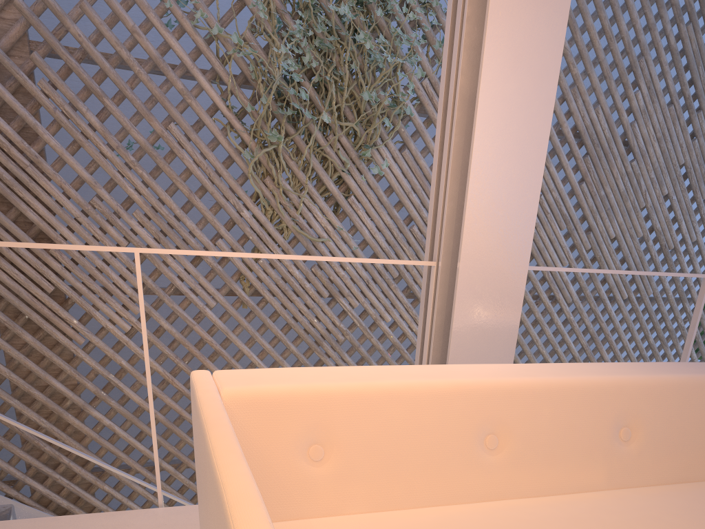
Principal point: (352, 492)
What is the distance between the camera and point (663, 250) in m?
3.29

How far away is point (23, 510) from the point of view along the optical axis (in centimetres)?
237

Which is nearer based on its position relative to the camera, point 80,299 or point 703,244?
point 80,299

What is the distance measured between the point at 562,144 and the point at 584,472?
2.74 meters

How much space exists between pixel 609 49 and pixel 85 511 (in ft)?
10.9

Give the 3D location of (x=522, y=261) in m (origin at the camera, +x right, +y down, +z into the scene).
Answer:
(0.33, -0.44, 1.09)

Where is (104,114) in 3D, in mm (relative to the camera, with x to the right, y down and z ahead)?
(-895, -1361, 2043)

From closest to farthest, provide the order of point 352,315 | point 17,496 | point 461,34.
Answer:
point 461,34 < point 17,496 < point 352,315

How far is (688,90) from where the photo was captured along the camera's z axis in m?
2.93

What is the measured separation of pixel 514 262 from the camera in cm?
108

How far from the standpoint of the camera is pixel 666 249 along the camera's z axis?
10.8 feet

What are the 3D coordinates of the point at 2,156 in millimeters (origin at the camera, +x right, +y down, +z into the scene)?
(-1191, -1143, 1926)

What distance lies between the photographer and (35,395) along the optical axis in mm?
2242

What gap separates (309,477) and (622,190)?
3177 mm

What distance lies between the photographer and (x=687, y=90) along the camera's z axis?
9.61 feet

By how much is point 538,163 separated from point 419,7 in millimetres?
1695

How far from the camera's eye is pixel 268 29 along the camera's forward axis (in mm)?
2045

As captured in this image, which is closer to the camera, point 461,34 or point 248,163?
point 461,34

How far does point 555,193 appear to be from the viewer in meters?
2.84

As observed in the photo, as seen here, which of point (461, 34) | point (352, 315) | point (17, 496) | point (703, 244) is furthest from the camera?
point (703, 244)

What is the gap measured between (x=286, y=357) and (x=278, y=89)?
106cm

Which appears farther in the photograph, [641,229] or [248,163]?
[641,229]

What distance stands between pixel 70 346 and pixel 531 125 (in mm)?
1886
